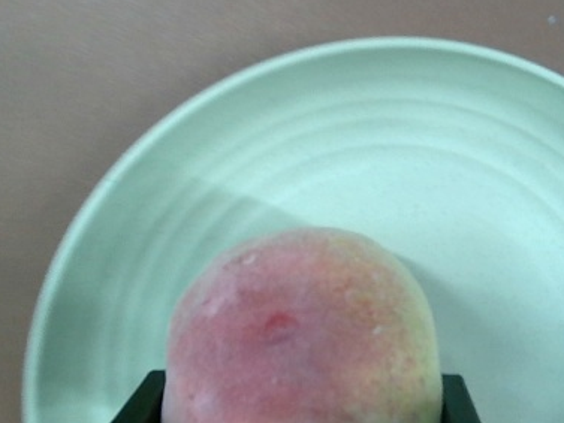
**Tell me the distance from the viewpoint to the surface at (35, 404).**
0.187 meters

**Compute the norm of the vector from the surface at (373, 401) to the surface at (35, 404).**
0.113 meters

**is the camera less than 0.06 meters away from the surface at (373, 401)
Answer yes or no.**
no

